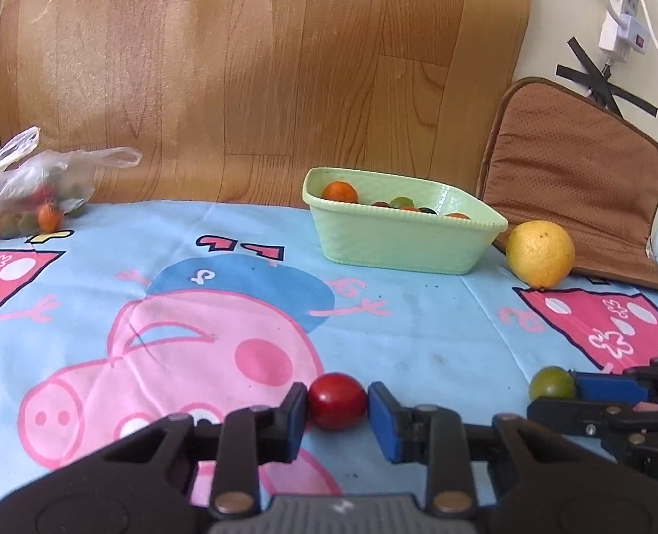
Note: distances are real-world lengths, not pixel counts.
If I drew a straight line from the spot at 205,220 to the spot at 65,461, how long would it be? 0.276 m
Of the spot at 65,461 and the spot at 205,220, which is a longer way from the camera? the spot at 205,220
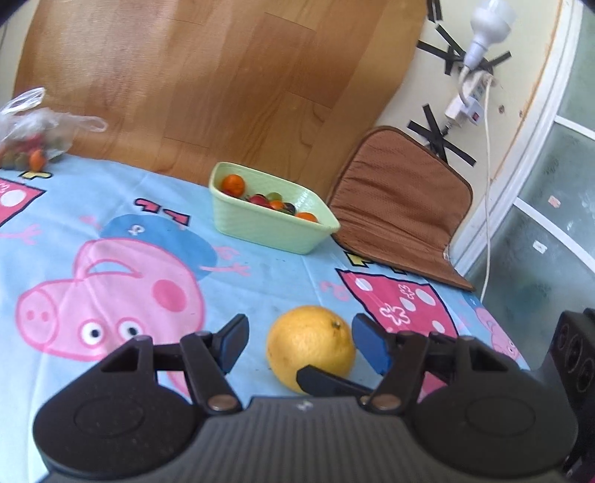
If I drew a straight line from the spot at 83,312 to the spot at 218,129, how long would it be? 0.379 m
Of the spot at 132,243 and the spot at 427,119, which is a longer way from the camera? the spot at 427,119
